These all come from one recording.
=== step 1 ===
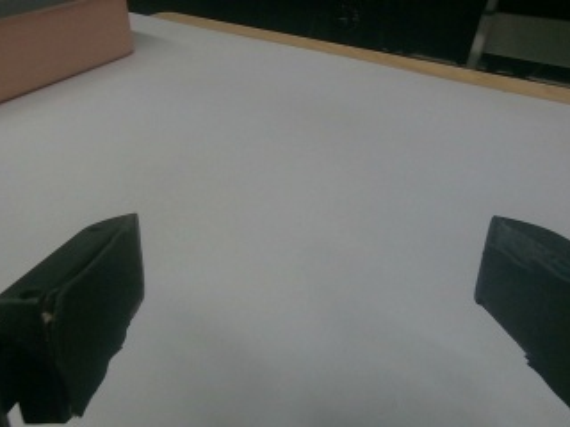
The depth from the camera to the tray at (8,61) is 36.1 centimetres.
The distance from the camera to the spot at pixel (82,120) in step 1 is 35.0 centimetres.
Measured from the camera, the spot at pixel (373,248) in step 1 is 23.0 centimetres away.
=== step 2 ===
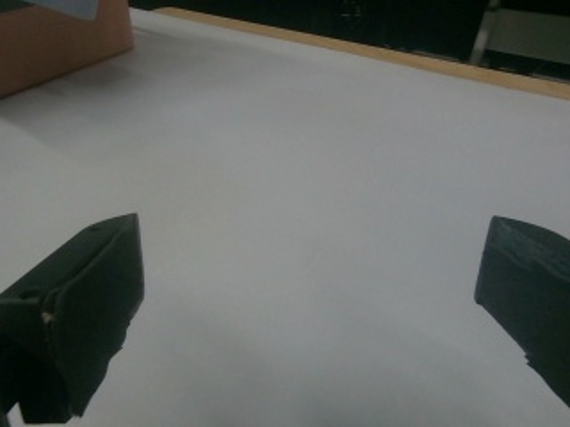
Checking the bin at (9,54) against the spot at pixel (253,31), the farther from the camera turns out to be the spot at pixel (253,31).
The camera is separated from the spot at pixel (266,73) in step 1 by 43.0 centimetres.
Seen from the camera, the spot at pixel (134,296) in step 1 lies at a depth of 8.1 centimetres.
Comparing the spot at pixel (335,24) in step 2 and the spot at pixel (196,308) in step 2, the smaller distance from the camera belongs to the spot at pixel (196,308) in step 2.
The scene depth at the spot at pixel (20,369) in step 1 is 5.9 centimetres.
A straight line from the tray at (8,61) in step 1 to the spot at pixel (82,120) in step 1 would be 10.2 centimetres long.
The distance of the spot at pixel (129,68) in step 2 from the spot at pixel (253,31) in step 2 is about 21.4 centimetres.
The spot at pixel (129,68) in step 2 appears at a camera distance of 43.4 centimetres.
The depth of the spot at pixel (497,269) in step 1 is 8.4 centimetres.
